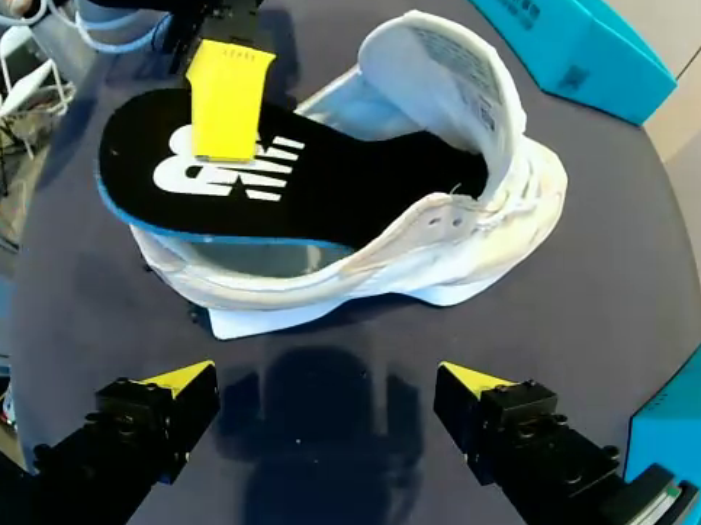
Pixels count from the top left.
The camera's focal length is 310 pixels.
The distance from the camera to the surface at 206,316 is 0.19 meters.
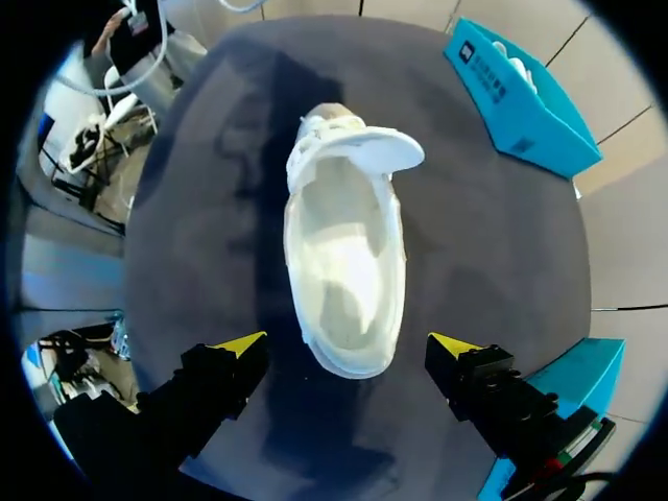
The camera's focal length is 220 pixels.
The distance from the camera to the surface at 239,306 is 0.23 meters.
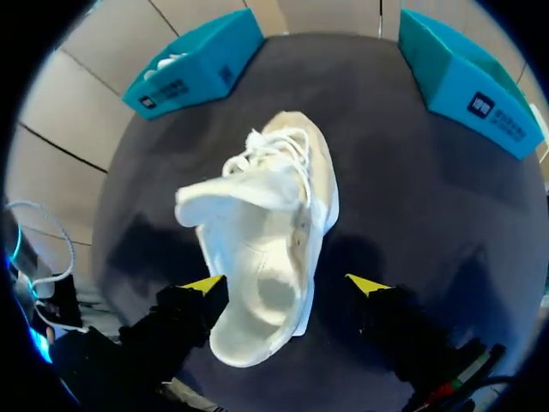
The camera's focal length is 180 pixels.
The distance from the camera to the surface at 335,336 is 0.19 meters.
